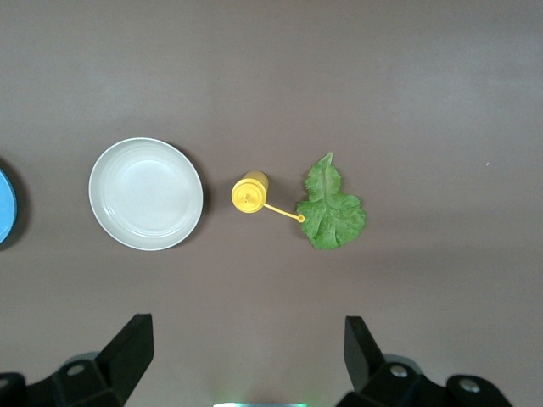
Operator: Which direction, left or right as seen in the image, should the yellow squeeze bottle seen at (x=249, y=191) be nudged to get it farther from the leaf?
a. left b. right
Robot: a. left
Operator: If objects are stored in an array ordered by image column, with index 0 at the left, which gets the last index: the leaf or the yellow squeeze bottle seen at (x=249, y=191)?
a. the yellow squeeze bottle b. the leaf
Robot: b. the leaf
